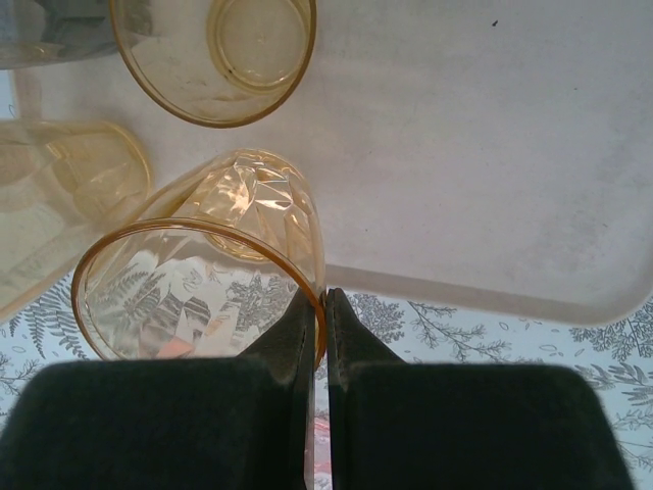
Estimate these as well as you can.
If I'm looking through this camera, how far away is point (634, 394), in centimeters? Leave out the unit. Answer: 27.9
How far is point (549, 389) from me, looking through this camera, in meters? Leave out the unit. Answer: 0.034
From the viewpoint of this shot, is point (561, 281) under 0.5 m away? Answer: Yep.
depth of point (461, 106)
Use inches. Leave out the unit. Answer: 8.4
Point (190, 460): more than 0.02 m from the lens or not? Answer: Yep.
